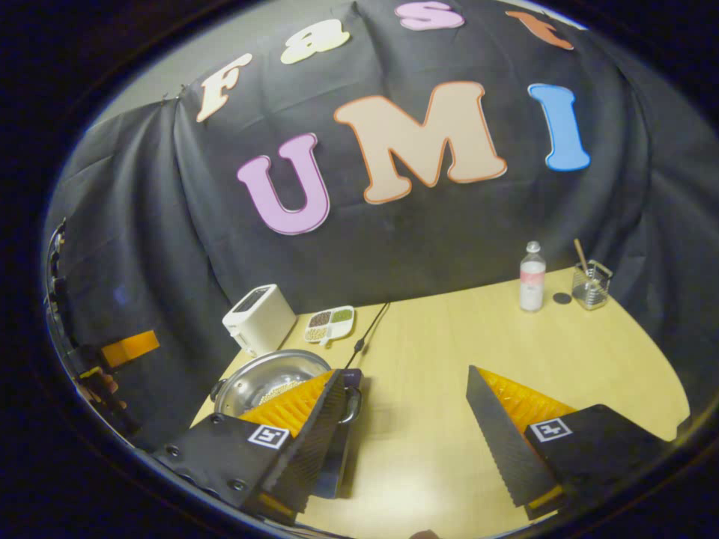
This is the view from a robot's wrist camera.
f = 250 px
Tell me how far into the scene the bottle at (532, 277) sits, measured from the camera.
About 44.0 centimetres.
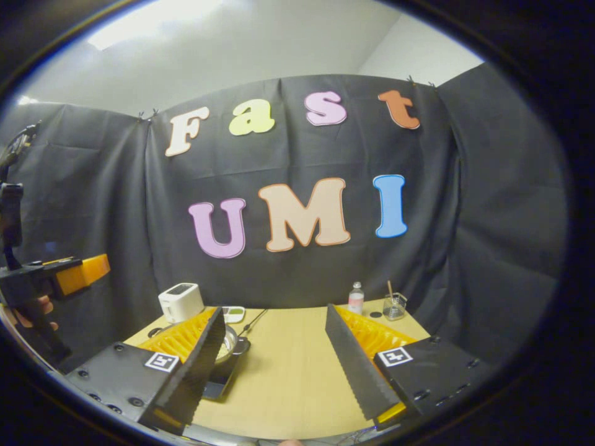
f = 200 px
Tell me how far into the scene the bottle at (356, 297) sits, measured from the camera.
About 72.5 centimetres.
